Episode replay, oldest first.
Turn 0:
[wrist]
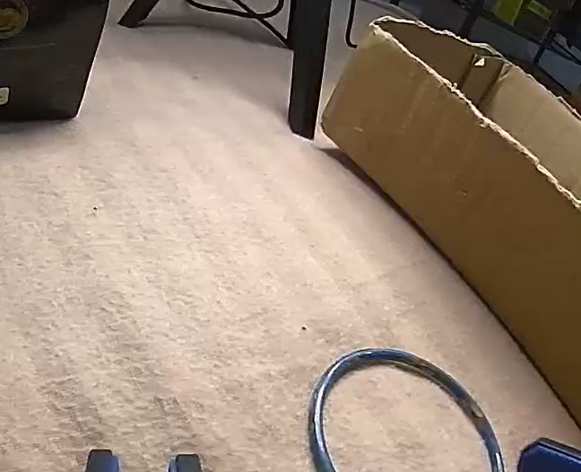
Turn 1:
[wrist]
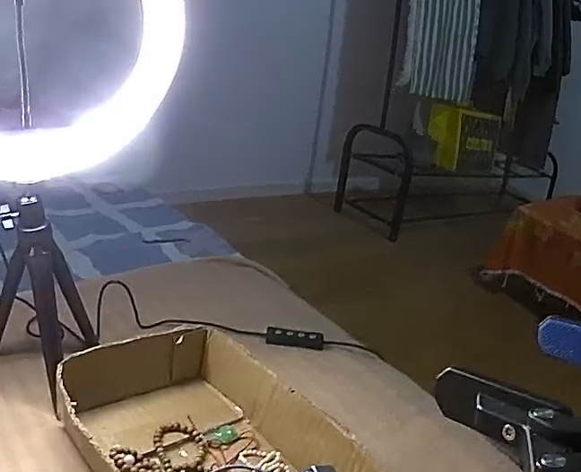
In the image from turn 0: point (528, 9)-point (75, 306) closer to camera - Point (75, 306)
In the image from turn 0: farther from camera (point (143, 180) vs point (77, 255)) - Point (143, 180)
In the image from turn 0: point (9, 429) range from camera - 0.105m
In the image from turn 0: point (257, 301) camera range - 0.168m
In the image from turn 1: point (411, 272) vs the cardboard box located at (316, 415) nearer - The cardboard box located at (316, 415)
